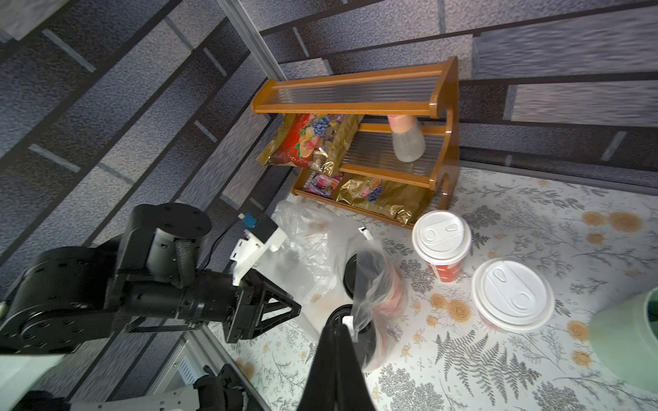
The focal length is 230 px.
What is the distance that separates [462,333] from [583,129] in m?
0.427

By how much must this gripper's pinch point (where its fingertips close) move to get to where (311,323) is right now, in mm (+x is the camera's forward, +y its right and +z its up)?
(483, -53, -222)

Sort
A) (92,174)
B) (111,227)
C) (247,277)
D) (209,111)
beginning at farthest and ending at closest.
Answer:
1. (209,111)
2. (111,227)
3. (92,174)
4. (247,277)

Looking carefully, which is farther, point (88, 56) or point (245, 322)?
point (88, 56)

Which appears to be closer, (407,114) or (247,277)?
(247,277)

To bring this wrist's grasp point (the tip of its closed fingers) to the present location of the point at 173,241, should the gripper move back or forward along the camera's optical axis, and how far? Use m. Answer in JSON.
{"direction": "forward", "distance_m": 0.134}

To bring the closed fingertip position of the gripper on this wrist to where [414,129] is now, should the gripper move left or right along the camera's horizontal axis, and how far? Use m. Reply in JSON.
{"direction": "right", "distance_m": 0.161}

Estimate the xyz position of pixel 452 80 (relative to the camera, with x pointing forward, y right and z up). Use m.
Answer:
(0.383, 0.200, 0.197)

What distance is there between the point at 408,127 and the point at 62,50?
0.648m

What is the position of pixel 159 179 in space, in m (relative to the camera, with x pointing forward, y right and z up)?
(0.581, -0.436, 0.066)

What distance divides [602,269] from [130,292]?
70.3 cm

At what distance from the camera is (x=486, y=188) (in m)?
0.555

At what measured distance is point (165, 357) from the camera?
2.311 ft

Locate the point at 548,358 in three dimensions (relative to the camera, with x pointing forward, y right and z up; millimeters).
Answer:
(381, 358, -234)

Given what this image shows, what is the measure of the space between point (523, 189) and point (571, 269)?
0.174 m

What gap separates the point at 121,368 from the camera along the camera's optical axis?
62.0 centimetres

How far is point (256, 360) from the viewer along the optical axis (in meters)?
0.594

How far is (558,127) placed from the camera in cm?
45.2

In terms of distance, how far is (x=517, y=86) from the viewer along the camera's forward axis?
433 millimetres

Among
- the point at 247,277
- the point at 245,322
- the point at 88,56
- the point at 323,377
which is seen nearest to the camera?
the point at 323,377

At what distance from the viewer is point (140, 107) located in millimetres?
518

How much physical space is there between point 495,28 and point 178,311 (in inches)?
23.66

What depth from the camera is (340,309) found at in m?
0.383

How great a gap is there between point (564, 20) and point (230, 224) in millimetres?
857

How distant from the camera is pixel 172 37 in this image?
53.2 cm

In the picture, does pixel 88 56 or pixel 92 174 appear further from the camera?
pixel 92 174

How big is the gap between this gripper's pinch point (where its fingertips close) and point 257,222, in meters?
0.241
